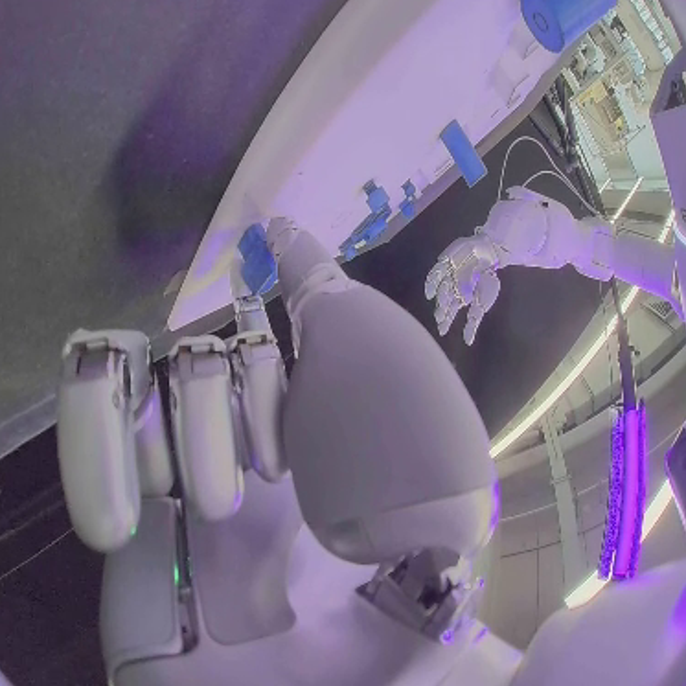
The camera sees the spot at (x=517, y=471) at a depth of 8.0 feet.
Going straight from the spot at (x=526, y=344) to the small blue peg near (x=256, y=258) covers 4.9 feet.
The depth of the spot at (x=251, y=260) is 0.4 feet.
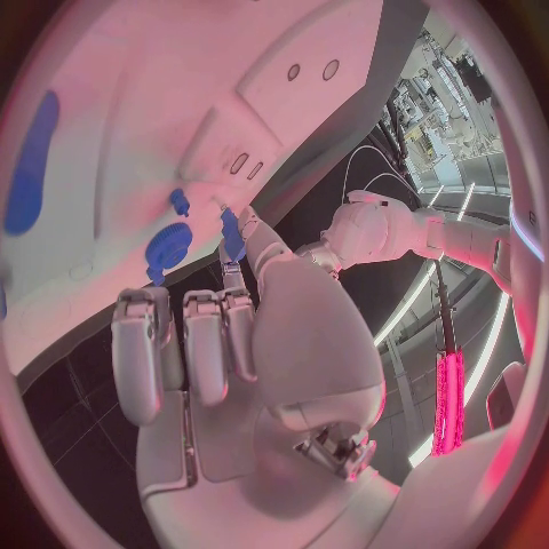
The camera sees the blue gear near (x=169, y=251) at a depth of 0.5 feet.
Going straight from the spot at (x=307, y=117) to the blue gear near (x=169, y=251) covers 0.7 feet.
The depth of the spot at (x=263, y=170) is 0.6 feet.
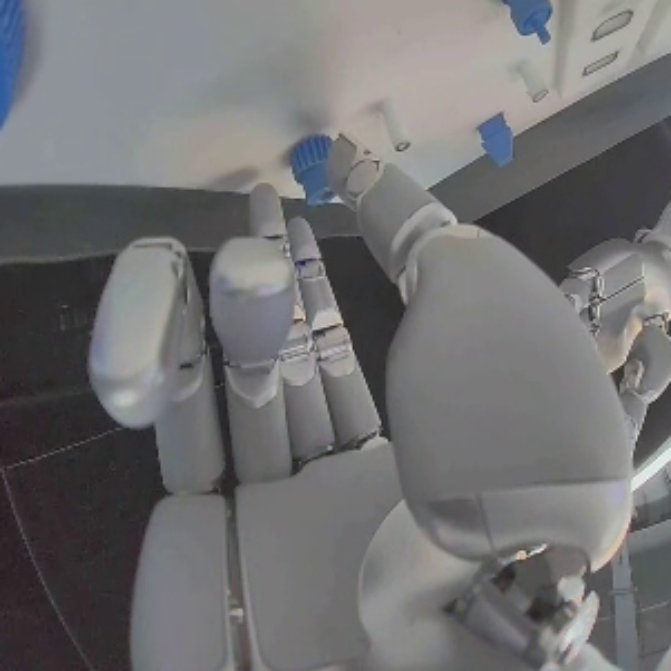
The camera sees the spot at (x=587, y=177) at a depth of 1.4 feet.
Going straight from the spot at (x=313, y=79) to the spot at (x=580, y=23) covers 0.4 feet.
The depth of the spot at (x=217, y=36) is 0.2 feet.
